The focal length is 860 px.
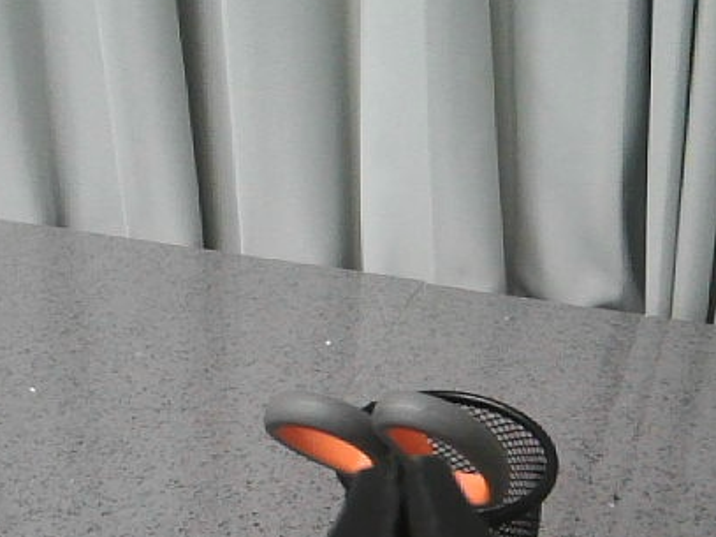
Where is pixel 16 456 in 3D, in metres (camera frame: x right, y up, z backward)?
(-0.192, -0.107, -0.500)

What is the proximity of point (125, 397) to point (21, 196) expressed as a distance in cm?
36.9

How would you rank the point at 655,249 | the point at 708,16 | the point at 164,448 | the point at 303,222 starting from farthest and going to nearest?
the point at 303,222, the point at 655,249, the point at 708,16, the point at 164,448

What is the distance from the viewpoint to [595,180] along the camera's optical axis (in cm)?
70.8

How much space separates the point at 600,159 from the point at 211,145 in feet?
1.128

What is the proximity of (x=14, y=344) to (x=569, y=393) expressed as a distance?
389 mm

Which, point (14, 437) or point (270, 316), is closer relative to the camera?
point (14, 437)

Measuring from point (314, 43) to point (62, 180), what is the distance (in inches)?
11.91

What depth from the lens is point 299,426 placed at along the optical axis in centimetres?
26.4

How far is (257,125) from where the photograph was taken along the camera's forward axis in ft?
2.449

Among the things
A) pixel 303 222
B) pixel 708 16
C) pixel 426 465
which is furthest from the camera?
pixel 303 222

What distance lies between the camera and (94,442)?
0.514 m

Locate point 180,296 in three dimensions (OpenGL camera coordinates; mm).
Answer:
(-143, -23, -707)

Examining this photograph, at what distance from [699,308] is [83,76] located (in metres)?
0.579

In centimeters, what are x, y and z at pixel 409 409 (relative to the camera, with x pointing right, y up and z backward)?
(1.4, -4.0, -24.2)

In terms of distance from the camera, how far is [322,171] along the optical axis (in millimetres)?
757

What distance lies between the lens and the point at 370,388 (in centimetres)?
57.4

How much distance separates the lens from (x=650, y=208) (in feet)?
2.272

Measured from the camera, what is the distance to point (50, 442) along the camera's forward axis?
1.685 feet

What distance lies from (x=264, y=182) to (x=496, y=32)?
0.236 m

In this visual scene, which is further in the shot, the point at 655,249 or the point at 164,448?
the point at 655,249

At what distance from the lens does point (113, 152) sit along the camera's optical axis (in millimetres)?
810

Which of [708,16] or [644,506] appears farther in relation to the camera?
[708,16]
